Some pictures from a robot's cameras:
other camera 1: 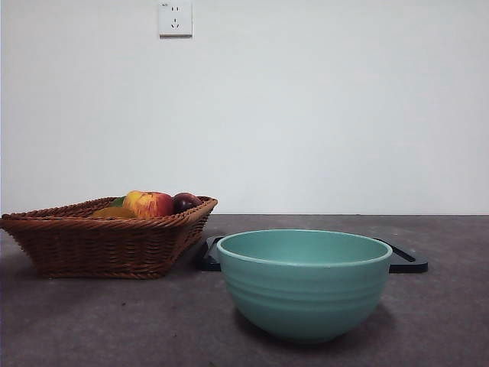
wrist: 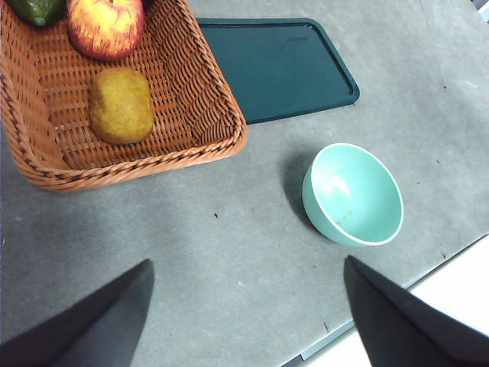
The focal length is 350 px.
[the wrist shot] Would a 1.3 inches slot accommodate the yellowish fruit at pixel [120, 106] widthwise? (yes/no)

no

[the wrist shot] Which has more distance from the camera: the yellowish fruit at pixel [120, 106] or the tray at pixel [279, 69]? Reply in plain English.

The tray sits farther back.

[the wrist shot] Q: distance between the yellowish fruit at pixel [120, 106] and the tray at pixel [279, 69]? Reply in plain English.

10.3 inches or so.

